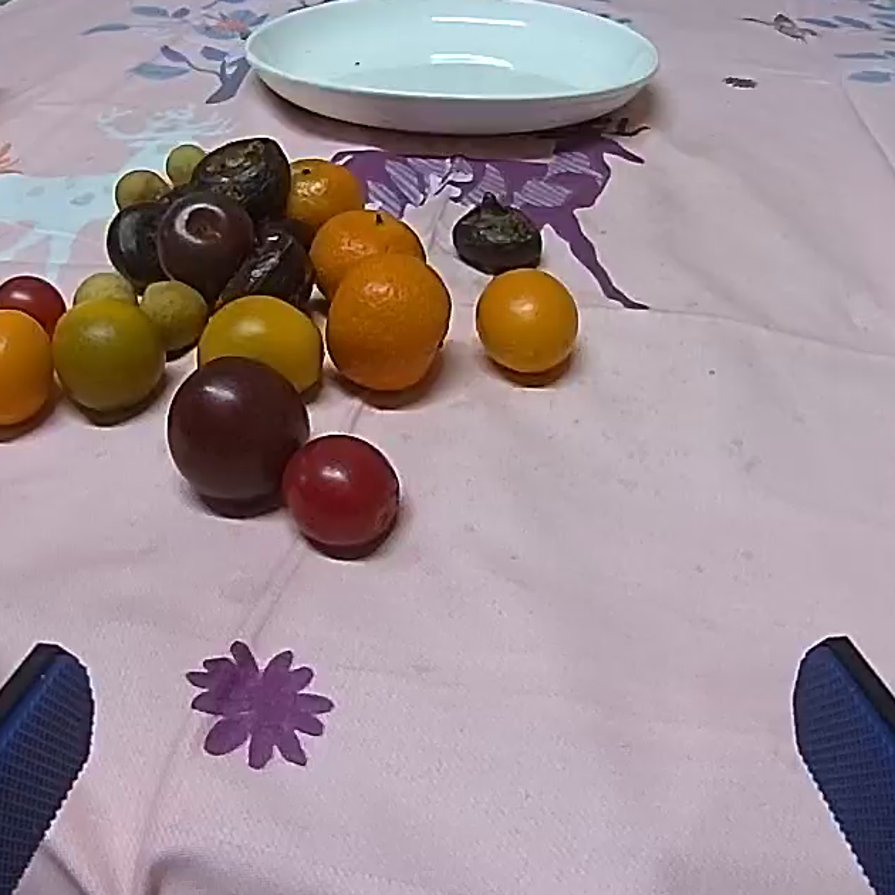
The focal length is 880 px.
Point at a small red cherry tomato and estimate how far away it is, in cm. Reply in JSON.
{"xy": [343, 490], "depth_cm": 22.8}
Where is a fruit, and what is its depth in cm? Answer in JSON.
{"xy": [3, 381], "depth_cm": 26.2}
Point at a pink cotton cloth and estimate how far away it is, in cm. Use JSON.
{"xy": [532, 875], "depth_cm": 15.4}
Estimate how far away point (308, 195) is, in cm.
35.4
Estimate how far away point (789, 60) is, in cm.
60.2
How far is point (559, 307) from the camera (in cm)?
28.9
